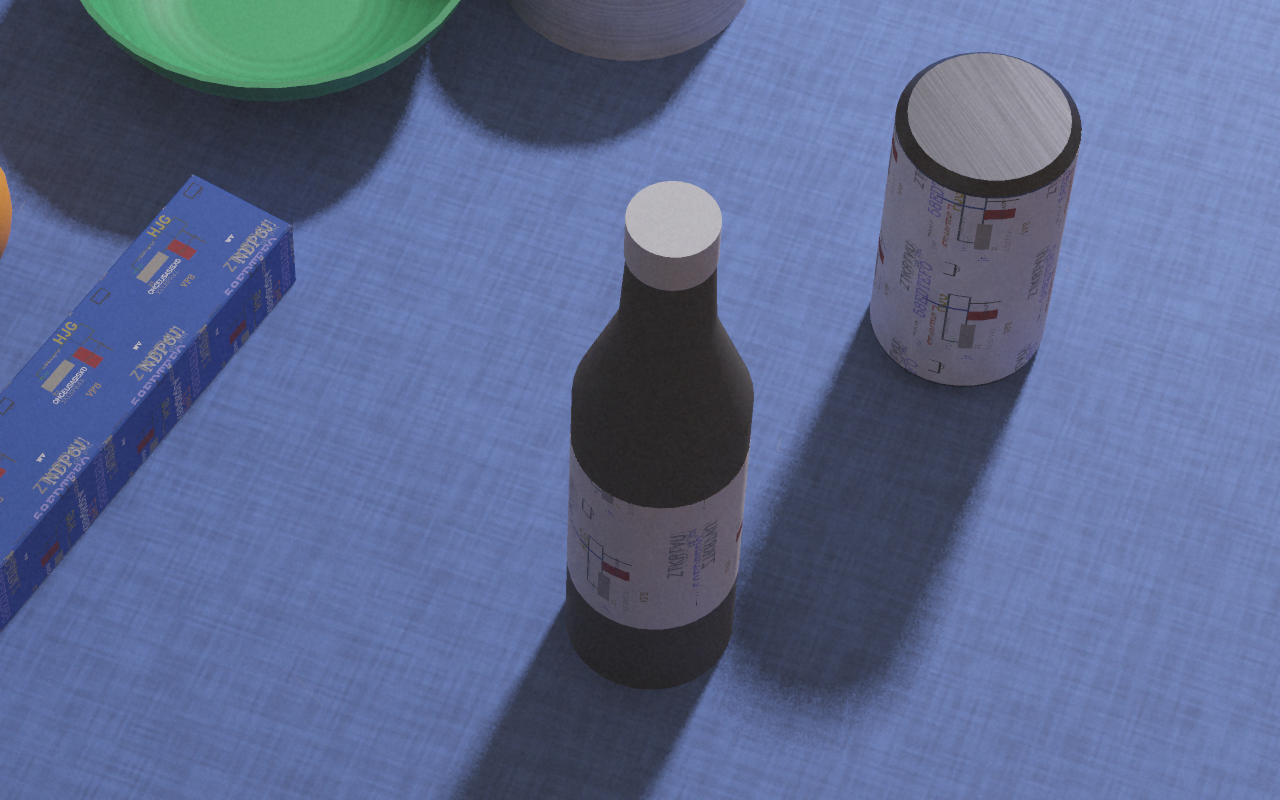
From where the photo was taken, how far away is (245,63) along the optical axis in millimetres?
1540

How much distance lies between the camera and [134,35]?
5.018ft

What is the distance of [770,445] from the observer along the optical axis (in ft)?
4.750

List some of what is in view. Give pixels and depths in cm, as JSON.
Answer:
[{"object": "can", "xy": [973, 217], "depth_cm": 137.8}]

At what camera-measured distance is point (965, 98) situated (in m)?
1.388

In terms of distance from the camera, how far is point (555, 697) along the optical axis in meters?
1.383

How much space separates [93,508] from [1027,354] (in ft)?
1.144

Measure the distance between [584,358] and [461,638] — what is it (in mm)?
152

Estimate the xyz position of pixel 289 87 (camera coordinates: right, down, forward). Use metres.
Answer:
(-0.132, -0.118, 1.484)

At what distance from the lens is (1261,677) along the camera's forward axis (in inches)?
54.97

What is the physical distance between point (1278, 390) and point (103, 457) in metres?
0.436

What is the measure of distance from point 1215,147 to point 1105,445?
0.500 ft

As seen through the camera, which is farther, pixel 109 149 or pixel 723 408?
pixel 109 149

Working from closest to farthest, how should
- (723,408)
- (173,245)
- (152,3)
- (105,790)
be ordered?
(723,408)
(105,790)
(173,245)
(152,3)

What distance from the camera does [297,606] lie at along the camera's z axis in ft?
4.597

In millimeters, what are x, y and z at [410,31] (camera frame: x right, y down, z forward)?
(-90, -144, 1538)

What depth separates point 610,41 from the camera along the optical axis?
154.4 cm

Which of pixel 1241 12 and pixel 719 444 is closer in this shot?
pixel 719 444
